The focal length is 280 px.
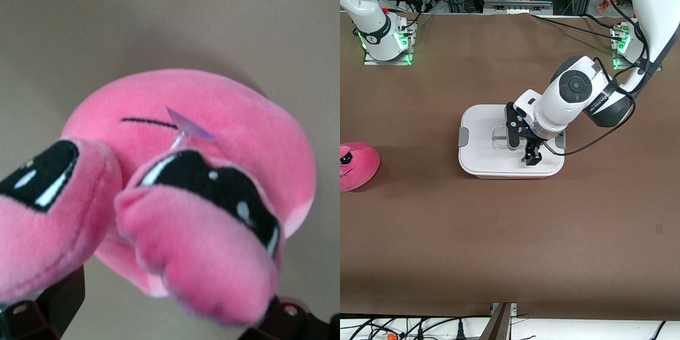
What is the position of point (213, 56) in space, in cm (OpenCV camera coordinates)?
(3.7, -9.6, 22.8)

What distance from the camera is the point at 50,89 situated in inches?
11.56

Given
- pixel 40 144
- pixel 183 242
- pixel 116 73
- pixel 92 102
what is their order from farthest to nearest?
1. pixel 40 144
2. pixel 116 73
3. pixel 92 102
4. pixel 183 242

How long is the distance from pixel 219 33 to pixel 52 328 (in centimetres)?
22.3

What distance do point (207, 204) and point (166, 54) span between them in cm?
19.7

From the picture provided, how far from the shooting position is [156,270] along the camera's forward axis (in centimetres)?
7.8

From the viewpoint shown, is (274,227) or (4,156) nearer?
(274,227)

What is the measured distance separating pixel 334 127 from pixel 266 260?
18.9 centimetres

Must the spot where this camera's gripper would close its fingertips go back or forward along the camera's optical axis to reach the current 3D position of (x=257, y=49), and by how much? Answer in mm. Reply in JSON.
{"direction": "forward", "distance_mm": 51}

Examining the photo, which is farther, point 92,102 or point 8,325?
point 92,102

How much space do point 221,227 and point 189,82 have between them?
0.305 ft

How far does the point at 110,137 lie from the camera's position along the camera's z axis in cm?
12.6

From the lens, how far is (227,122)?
0.431ft

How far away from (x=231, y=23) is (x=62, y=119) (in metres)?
0.196

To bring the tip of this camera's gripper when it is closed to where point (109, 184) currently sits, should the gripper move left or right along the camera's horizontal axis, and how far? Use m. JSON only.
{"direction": "left", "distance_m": 0.020}

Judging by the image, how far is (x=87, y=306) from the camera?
1.389ft

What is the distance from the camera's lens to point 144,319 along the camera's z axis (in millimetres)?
393

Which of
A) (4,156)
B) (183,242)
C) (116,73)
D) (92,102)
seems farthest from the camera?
(4,156)

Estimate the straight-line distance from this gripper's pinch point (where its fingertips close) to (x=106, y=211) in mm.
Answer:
85

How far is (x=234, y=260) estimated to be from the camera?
7.2cm

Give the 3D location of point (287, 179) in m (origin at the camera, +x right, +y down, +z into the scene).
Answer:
(0.064, 0.005, 0.145)

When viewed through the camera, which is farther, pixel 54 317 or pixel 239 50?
pixel 239 50

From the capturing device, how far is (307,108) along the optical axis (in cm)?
21.9

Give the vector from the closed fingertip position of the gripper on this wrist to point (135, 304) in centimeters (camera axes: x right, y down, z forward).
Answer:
(-4.7, 12.8, 22.1)

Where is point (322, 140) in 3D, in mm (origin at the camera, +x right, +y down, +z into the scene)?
(130, -25, 225)

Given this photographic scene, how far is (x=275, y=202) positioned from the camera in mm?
139

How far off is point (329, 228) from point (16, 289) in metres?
0.263
